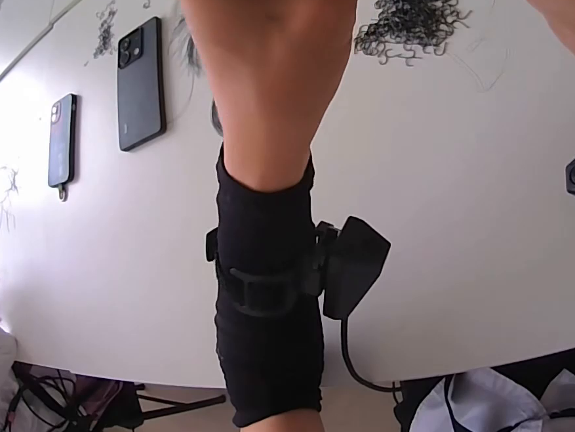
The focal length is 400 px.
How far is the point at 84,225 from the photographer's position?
51.2cm

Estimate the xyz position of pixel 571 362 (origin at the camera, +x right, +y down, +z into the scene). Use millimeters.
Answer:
(331, 186, 372)

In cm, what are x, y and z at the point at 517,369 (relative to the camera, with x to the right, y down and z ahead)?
(26.4, 19.0, 39.6)

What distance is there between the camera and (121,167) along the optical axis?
473mm

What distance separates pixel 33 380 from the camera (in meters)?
0.796

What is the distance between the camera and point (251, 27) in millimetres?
133

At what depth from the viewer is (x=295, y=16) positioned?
0.424 feet

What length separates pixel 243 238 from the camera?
20.8cm

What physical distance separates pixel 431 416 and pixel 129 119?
53.0cm

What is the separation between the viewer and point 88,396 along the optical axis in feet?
2.897

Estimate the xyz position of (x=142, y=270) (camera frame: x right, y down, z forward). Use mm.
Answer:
(-180, 68, 471)

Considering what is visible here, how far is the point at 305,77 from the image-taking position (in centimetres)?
14.2

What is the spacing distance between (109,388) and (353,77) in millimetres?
974

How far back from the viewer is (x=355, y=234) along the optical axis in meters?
0.223
